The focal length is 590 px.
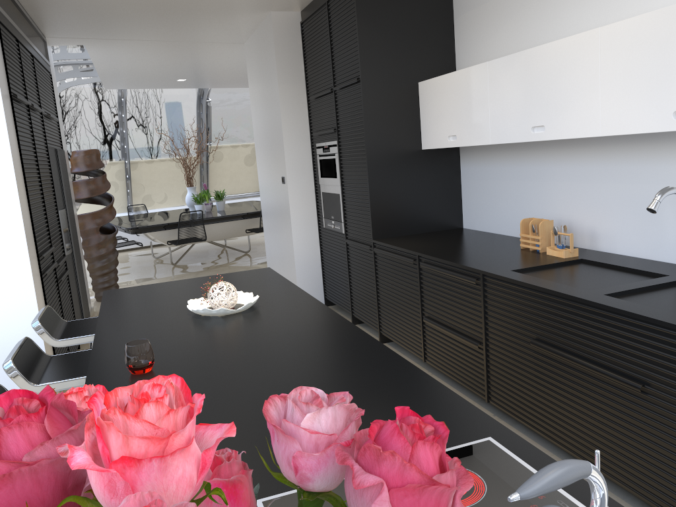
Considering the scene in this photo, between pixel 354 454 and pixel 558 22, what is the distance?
379 centimetres

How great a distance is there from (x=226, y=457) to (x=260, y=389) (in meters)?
1.43

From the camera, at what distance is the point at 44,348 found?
382cm

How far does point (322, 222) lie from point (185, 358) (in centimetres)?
375

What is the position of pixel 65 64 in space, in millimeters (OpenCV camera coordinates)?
(-4185, -2900, 8976)

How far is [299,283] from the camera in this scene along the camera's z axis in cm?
592

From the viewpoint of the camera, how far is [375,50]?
439cm

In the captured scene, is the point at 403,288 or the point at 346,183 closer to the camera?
the point at 403,288

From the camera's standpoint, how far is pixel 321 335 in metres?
2.26

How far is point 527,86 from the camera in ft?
11.0

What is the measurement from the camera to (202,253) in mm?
10331

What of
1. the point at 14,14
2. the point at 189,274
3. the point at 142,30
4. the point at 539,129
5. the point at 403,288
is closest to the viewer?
the point at 539,129

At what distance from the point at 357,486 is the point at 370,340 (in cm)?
189

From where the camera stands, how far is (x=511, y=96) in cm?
349

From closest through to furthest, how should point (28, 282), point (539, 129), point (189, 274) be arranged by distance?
1. point (539, 129)
2. point (28, 282)
3. point (189, 274)

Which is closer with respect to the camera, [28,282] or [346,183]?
[28,282]

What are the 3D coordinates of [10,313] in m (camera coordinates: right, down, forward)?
(-2.08, 0.38, 3.73)

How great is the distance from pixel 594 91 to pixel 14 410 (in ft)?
10.1

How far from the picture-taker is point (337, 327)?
2.34 metres

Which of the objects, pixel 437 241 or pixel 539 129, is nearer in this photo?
pixel 539 129

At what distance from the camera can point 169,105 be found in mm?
11536

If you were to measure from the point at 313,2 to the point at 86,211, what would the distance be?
788 cm

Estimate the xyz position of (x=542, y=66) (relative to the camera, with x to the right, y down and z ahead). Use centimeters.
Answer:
(112, -102, 320)
